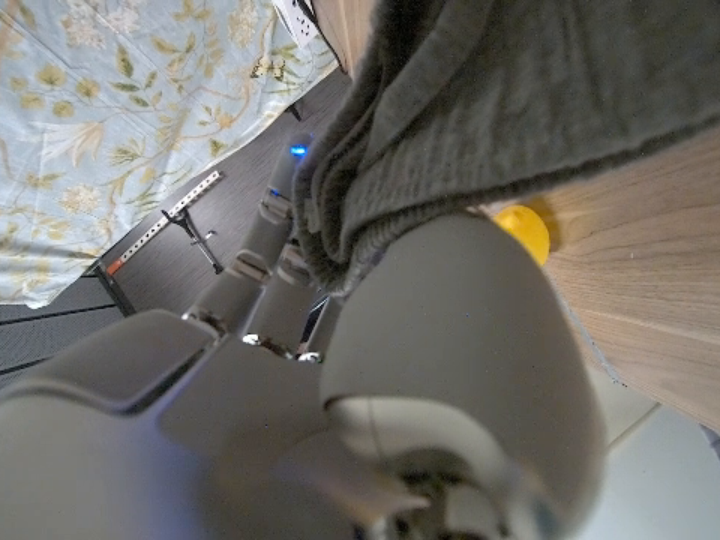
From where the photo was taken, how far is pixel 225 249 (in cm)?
185.4

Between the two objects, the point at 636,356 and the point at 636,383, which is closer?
the point at 636,356

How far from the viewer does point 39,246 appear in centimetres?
63.9

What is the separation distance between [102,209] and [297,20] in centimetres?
52.1

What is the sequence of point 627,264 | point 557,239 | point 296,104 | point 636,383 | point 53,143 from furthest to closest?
point 296,104 → point 53,143 → point 636,383 → point 557,239 → point 627,264

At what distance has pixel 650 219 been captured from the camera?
0.210m

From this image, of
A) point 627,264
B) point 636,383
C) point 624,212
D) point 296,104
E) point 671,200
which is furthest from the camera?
point 296,104

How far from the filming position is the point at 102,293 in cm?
183.4

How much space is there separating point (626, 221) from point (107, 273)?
7.699ft

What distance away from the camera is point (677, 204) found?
7.38 inches

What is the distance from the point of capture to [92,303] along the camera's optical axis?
5.693 ft

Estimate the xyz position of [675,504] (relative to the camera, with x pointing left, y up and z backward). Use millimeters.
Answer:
(-972, -671, -1053)

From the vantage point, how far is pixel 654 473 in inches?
45.48

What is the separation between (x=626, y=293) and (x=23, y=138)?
745 millimetres

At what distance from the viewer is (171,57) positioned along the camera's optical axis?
1.740ft

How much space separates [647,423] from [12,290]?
200.1 centimetres

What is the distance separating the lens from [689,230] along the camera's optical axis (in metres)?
0.190

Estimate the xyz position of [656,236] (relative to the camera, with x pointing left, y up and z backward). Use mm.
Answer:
(-181, 19, -214)

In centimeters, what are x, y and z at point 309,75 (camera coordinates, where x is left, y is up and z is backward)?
(11.7, 41.0, -77.4)

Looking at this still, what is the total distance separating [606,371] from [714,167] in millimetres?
340

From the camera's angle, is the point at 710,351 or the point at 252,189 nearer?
the point at 710,351

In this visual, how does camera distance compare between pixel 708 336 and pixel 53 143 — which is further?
pixel 53 143

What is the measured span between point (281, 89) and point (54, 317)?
1.575 metres
